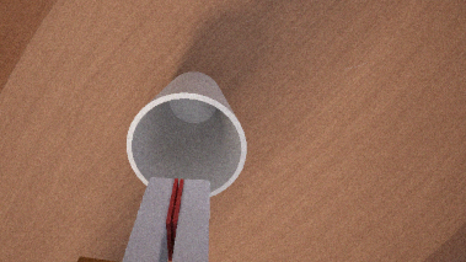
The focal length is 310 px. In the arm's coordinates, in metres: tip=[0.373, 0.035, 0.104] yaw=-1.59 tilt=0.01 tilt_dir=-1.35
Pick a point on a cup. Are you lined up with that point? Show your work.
Cup: pixel (188, 134)
Where the gripper would land: (195, 88)
Gap right in the picture ≈ -0.004 m
Gap up in the picture ≈ -0.034 m
Picture right, in the arm's axes = (cos(yaw), sin(yaw)) = (cos(-1.59), sin(-1.59)) = (-0.019, -1.000)
Picture up, in the arm's axes = (-sin(yaw), cos(yaw)) = (1.000, -0.019)
Move = gap right × picture right + gap up × picture up = -0.004 × (-0.019, -1.000) + (-0.034) × (1.000, -0.019) = (-0.034, 0.005) m
Target = tip + move = (0.373, 0.035) + (-0.034, 0.005) = (0.339, 0.040) m
Length of the move = √((-0.034)² + 0.005²) = 0.034 m
Lined up (within 0.02 m)? 0.034 ≥ 0.02, so no
